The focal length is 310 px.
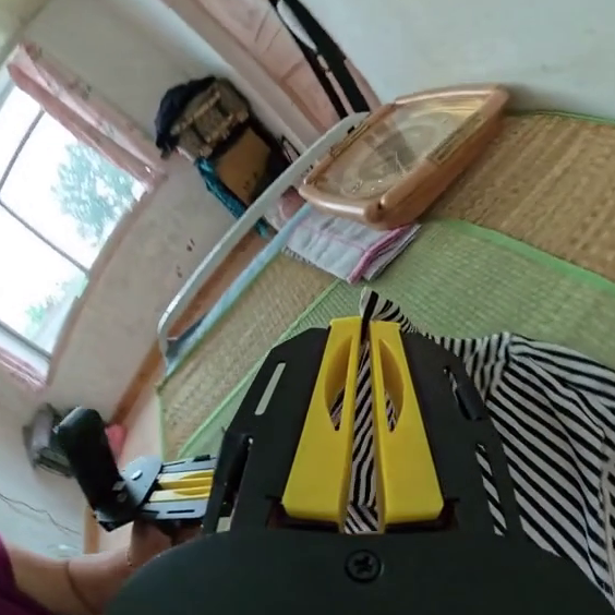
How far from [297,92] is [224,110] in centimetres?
62.2

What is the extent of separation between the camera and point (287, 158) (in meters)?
2.165

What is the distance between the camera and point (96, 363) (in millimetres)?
3160

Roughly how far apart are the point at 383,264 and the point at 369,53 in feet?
2.123

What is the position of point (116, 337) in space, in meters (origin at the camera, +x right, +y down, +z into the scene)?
(-2.177, 0.299, 3.150)

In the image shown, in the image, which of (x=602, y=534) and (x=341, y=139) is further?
(x=341, y=139)

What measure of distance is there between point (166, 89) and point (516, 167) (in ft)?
10.088

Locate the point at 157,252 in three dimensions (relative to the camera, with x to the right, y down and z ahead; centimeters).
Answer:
(-153.1, -55.9, 294.6)

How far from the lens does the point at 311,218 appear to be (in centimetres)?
76.1

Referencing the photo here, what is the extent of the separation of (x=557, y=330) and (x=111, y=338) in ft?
12.542

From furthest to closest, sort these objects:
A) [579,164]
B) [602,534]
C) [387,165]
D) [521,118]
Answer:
[387,165] > [521,118] > [579,164] > [602,534]

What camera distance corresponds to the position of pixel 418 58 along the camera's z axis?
1.803ft

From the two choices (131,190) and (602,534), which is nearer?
(602,534)

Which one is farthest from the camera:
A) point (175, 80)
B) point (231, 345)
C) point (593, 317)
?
point (175, 80)

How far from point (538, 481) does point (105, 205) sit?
3494 mm

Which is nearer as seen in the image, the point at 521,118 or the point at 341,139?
the point at 521,118

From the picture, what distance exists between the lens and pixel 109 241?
2.739 metres

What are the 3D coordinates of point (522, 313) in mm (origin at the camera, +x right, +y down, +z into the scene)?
(232, 4, 277)

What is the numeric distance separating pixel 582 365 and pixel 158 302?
3.531 metres

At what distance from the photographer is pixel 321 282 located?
1.994 ft

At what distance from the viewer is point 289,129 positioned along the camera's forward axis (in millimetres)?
1804

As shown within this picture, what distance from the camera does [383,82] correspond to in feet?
2.389

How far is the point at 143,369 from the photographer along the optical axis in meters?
3.410
